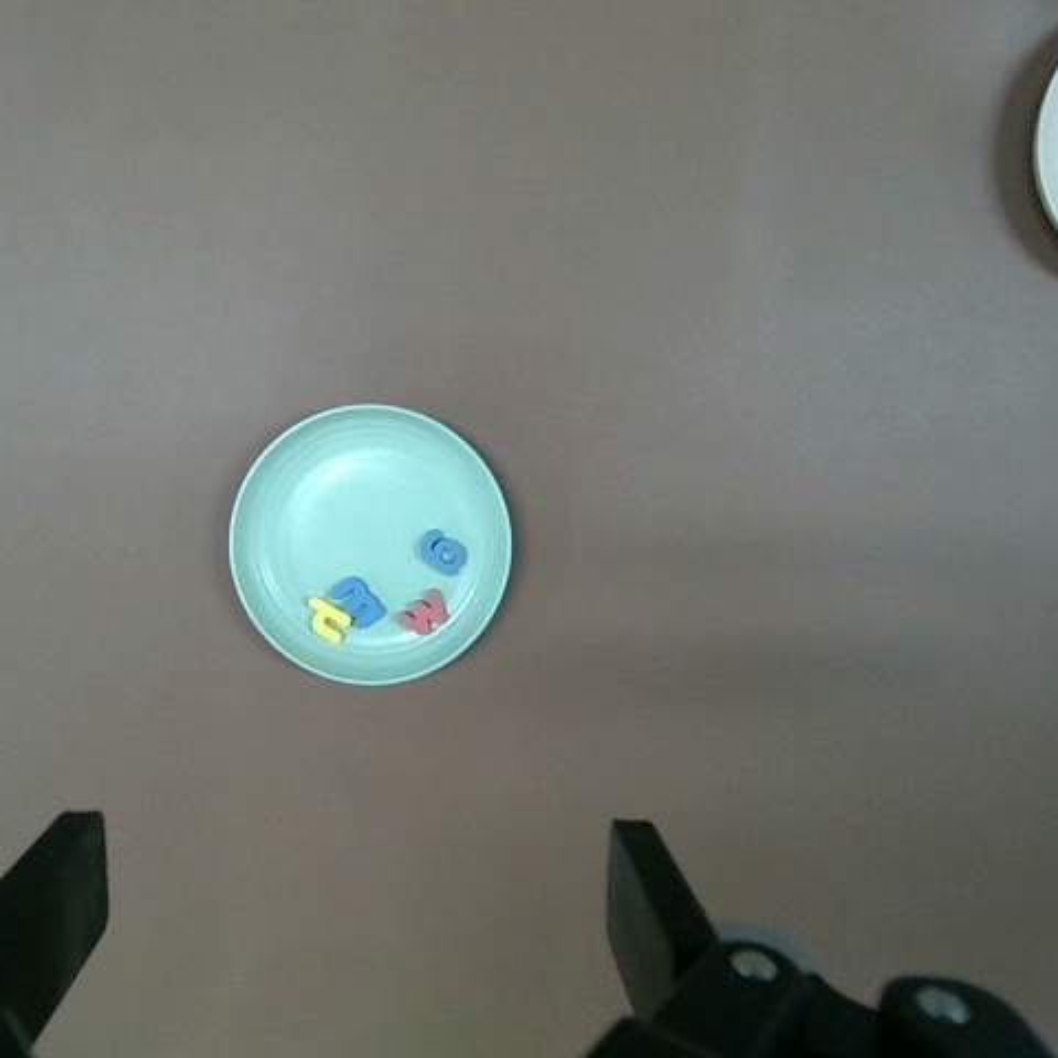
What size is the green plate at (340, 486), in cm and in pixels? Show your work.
Real size: about 20.0 cm
Edge pixels: (232, 510), (508, 579)
Size in the image = sqrt((508 - 232)^2 + (579 - 510)^2) = 284 px
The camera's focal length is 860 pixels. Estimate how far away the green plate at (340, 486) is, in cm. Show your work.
Depth = focal length * real size / size in the image = 860 * 20.0 / 284 = 60.6 cm
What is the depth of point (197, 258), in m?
0.604
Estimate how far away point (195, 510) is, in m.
0.626
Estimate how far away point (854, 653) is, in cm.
63.6
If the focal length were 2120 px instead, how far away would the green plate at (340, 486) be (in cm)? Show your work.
Depth = focal length * real size / size in the image = 2120 * 20.0 / 284 = 149.3 cm
